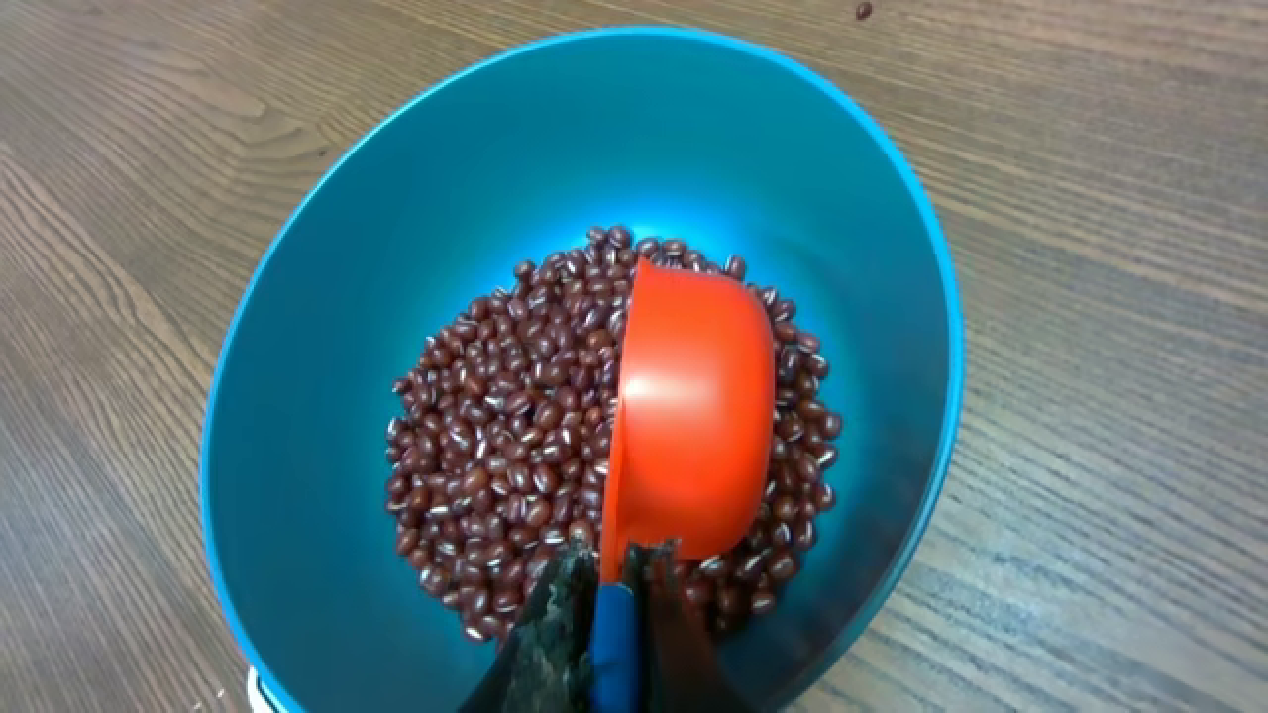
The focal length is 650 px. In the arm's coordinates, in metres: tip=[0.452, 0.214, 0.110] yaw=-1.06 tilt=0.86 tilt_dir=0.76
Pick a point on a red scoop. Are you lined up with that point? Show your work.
Red scoop: pixel (692, 405)
Going straight down, the gripper lands at: (701, 602)
Offset right in the picture ≈ 0.009 m
Offset up in the picture ≈ 0.030 m
Picture right, in the arm's axes = (cos(yaw), sin(yaw)) = (cos(-1.06), sin(-1.06)) = (0.489, -0.872)
Picture up, in the arm's axes = (-sin(yaw), cos(yaw)) = (0.872, 0.489)
Move = offset right × picture right + offset up × picture up = 0.009 × (0.489, -0.872) + 0.030 × (0.872, 0.489) = (0.031, 0.007) m
Target = tip + move = (0.452, 0.214) + (0.031, 0.007) = (0.483, 0.221) m
Distance to move = √(0.031² + 0.007²) = 0.032 m
Lined up (within 0.02 m)? 0.032 ≥ 0.02, so no
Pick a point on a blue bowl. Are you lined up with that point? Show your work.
Blue bowl: pixel (399, 238)
Going straight down, the gripper lands at: (701, 602)
Offset right in the picture ≈ -0.084 m
Offset up in the picture ≈ 0.101 m
Picture right, in the arm's axes = (cos(yaw), sin(yaw)) = (cos(-1.06), sin(-1.06)) = (0.489, -0.872)
Picture up, in the arm's axes = (-sin(yaw), cos(yaw)) = (0.872, 0.489)
Move = offset right × picture right + offset up × picture up = -0.084 × (0.489, -0.872) + 0.101 × (0.872, 0.489) = (0.047, 0.123) m
Target = tip + move = (0.452, 0.214) + (0.047, 0.123) = (0.499, 0.337) m
Distance to move = √(0.047² + 0.123²) = 0.132 m
Lined up (within 0.02 m)? 0.132 ≥ 0.02, so no
